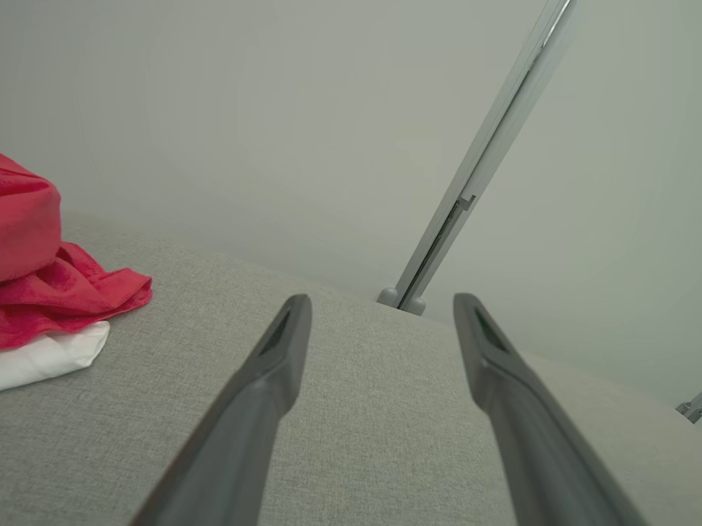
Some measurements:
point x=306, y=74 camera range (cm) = 63.3
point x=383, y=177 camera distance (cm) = 70.8
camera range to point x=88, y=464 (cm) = 19.2
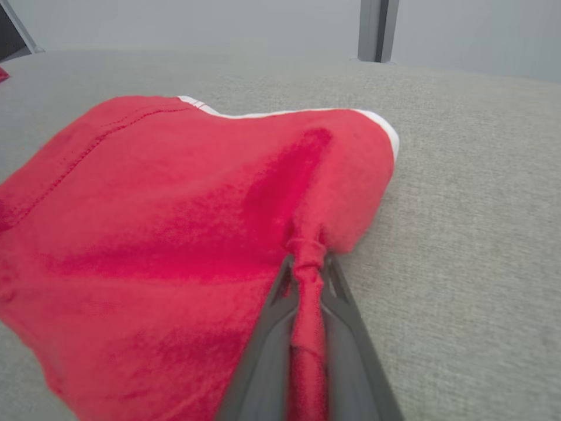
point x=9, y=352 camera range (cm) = 13.0
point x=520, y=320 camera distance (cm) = 10.2
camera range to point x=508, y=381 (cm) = 9.0
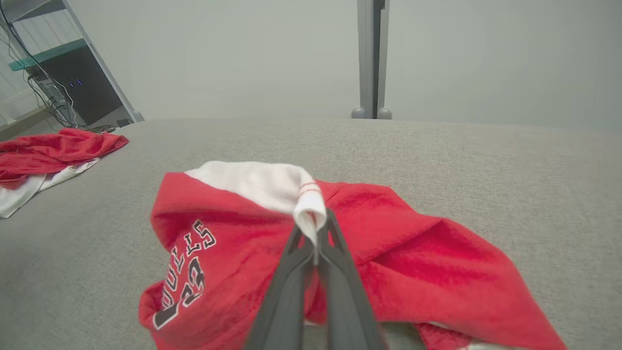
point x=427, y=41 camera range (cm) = 52.8
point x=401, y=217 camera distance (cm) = 15.4
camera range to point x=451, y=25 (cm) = 49.4
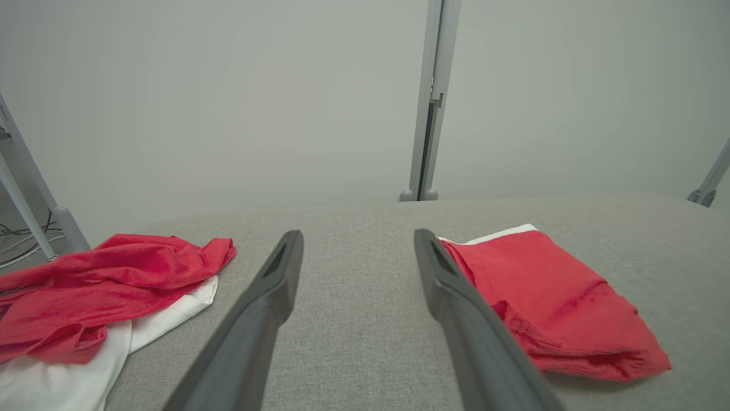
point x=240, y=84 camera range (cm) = 63.6
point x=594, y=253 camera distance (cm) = 34.6
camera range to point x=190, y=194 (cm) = 75.6
